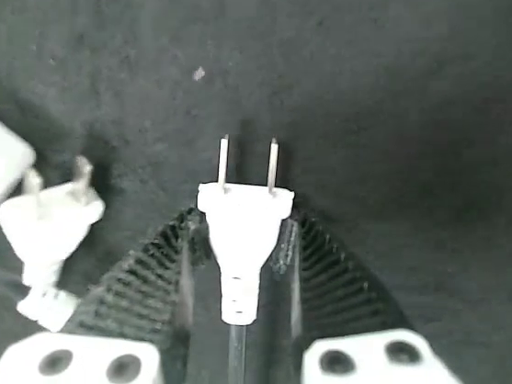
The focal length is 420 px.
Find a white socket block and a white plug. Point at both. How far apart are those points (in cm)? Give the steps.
White socket block: pixel (5, 154), depth ≈ 11.4 cm
White plug: pixel (45, 223), depth ≈ 11.5 cm
Difference across the image ≈ 2.2 cm
Depth difference = 11.5 − 11.4 = 0.1 cm
Straight-line distance = √(difference across the image² + depth difference²) = √(2.2² + 0.1²) = 2.2 cm
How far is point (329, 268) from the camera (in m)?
0.100
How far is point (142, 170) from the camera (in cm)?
12.4
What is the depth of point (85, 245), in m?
0.137
